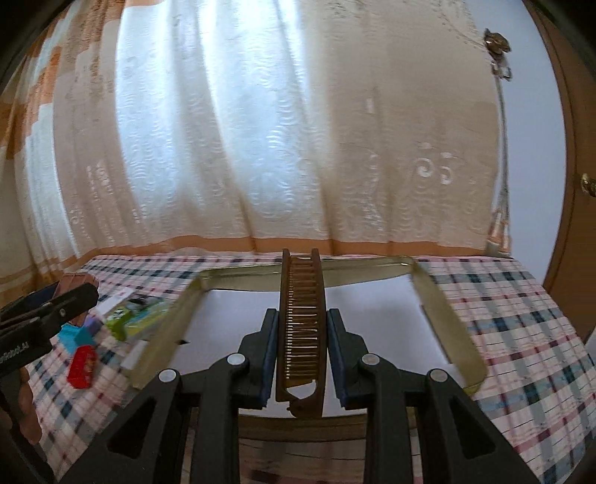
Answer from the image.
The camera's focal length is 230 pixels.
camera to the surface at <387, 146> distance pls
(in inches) About 11.4 inches.
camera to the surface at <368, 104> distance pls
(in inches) About 10.4 inches.
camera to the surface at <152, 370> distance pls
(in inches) About 6.5 inches.
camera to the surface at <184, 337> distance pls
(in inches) About 9.1 inches.
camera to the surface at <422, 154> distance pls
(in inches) About 10.9 inches.
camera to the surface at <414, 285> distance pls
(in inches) About 10.7 inches.
